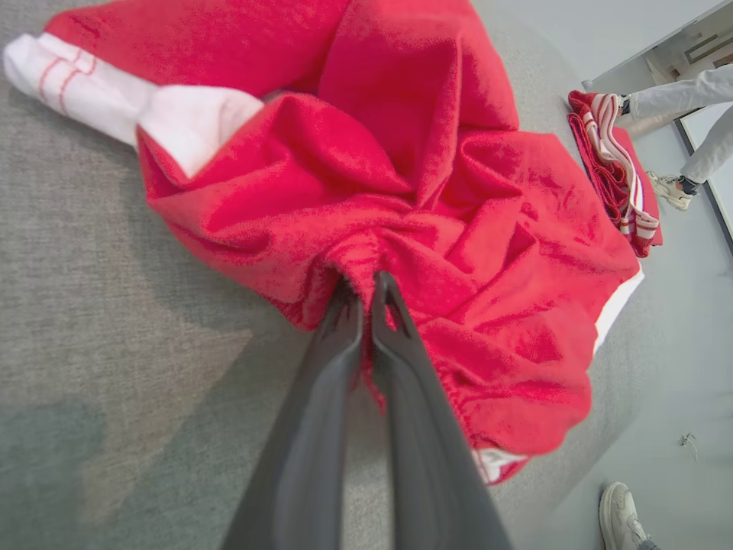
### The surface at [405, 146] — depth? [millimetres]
137 mm

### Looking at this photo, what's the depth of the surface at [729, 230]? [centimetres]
282 cm

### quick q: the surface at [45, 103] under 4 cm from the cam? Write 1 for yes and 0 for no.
0

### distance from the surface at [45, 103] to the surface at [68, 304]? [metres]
0.06 m

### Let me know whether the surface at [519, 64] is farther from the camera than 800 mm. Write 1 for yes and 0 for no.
0

